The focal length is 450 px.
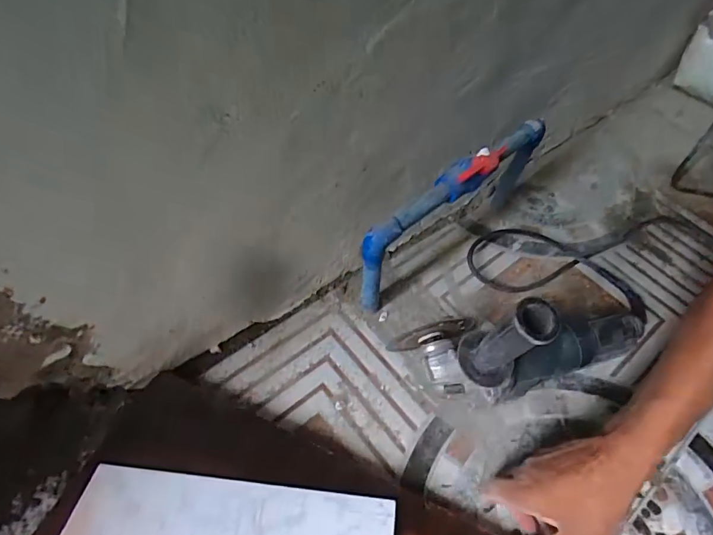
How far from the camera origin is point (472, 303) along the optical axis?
575 mm

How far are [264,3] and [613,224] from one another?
58.0 cm

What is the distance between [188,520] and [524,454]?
0.333m

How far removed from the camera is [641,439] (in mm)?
331

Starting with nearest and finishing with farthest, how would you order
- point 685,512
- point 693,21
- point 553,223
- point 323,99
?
point 323,99 → point 685,512 → point 553,223 → point 693,21

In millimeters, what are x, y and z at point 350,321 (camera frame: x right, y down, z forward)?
(-6, 67, 561)

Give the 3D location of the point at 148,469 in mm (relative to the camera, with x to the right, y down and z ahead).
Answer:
(-193, 188, 434)

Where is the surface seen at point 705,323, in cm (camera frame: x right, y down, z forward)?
(26.2, 4.2, 32.5)

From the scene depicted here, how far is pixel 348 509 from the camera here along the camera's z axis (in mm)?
414

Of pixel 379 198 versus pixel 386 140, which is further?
pixel 379 198

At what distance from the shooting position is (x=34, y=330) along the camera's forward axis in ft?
1.161

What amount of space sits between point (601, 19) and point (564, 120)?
0.494 feet

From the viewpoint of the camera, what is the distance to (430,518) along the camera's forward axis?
0.419m

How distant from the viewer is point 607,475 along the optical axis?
33.7cm

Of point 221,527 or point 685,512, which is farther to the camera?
point 685,512

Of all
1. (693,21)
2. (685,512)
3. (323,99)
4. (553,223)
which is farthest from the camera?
(693,21)

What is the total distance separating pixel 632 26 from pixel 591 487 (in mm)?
672

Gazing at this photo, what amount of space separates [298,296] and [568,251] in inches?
14.96

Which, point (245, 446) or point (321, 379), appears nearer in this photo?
point (245, 446)

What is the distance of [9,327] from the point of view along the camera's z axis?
33.8 cm

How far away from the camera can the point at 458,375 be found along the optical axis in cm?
45.0

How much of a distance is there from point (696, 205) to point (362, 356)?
58.7 cm

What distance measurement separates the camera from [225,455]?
0.449 metres
